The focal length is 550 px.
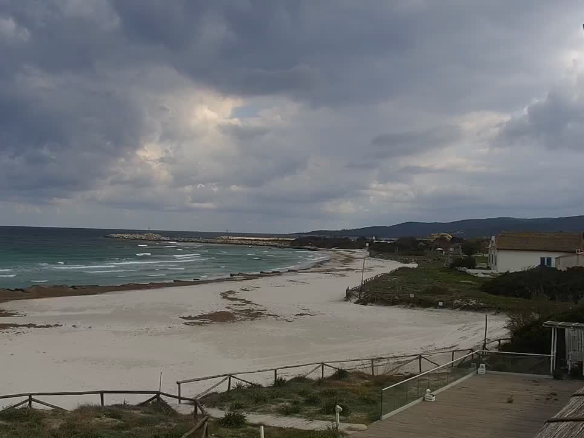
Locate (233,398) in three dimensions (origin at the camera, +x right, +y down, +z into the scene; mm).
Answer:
(-1489, 4615, 14235)

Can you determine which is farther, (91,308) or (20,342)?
(91,308)

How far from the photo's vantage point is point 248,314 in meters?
33.4

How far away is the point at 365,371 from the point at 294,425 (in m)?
7.48

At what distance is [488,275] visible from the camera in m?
50.0

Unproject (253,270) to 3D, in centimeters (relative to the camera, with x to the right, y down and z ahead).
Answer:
(-500, 678, 7302)

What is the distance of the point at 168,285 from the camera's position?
5115 centimetres

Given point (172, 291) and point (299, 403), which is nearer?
point (299, 403)

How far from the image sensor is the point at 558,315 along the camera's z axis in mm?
18953

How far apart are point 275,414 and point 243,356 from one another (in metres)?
9.26

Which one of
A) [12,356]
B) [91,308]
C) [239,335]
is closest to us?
[12,356]

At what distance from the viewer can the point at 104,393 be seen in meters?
15.7

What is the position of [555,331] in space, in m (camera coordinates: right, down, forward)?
(7.12, 3.05, 14.83)

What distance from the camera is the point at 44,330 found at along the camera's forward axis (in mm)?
27583

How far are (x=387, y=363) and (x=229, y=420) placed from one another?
9282 millimetres

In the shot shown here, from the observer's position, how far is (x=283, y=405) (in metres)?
13.4

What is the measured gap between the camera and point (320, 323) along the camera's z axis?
1189 inches

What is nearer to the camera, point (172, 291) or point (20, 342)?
point (20, 342)

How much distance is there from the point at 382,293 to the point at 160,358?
21.4m

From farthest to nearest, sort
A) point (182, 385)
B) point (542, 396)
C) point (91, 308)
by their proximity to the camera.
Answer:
point (91, 308) → point (182, 385) → point (542, 396)

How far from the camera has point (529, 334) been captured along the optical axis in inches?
716

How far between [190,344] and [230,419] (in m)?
13.3

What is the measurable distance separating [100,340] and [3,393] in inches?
332
